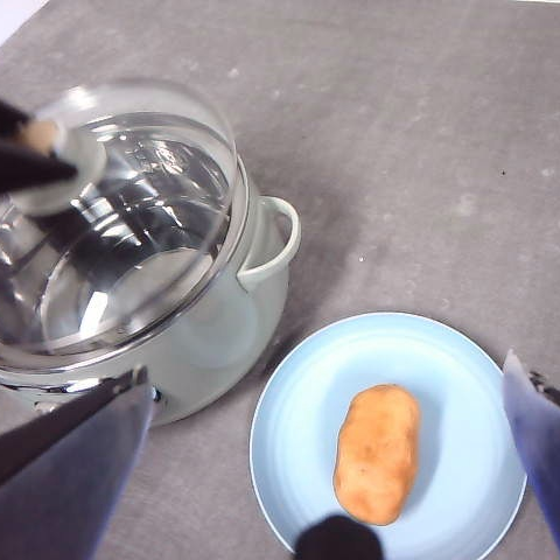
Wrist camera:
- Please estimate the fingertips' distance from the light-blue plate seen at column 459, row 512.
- Approximately 11 inches
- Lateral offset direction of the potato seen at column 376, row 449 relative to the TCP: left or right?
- Right
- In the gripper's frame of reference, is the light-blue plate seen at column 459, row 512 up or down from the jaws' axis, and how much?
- Down: 8 inches
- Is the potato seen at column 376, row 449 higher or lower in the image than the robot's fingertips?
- Lower
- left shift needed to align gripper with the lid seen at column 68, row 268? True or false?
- True
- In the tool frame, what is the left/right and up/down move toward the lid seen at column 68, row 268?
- Left: 9 inches and down: 4 inches
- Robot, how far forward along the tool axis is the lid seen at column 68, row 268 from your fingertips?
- Approximately 13 inches
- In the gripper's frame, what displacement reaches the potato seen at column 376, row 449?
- Right: 1 inch, down: 6 inches and forward: 7 inches
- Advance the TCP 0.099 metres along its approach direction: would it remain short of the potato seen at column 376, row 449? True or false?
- True
